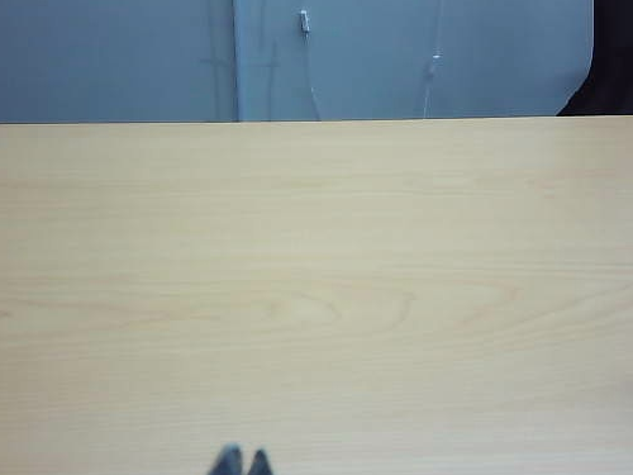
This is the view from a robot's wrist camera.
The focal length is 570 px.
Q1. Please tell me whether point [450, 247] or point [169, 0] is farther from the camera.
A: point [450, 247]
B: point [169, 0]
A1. B: point [169, 0]

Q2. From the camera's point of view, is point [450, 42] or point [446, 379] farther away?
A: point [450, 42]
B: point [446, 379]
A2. A: point [450, 42]

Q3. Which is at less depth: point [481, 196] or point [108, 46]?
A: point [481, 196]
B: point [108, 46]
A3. A: point [481, 196]

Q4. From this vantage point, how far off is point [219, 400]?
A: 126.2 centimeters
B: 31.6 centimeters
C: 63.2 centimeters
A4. B: 31.6 centimeters

